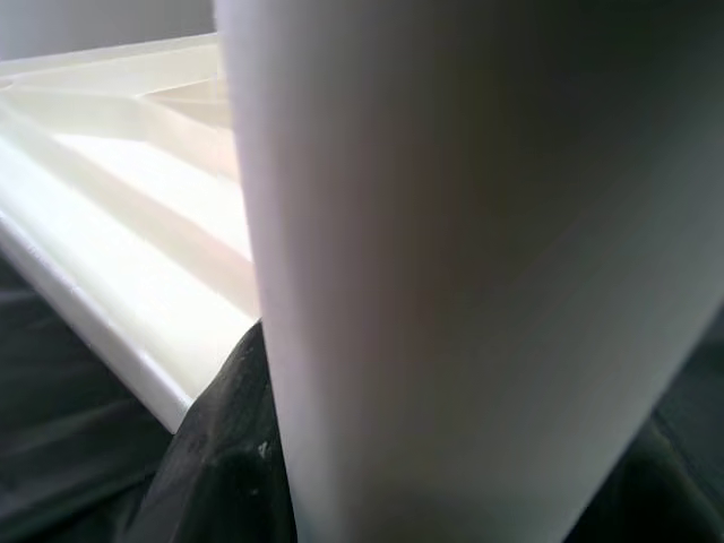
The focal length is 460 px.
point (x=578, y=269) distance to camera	5 cm
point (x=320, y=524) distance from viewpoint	6 cm
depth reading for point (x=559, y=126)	4 cm
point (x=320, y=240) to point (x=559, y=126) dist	3 cm
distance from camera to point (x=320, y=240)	5 cm
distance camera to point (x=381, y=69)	4 cm
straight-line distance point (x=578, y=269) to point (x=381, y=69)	3 cm
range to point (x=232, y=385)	6 cm
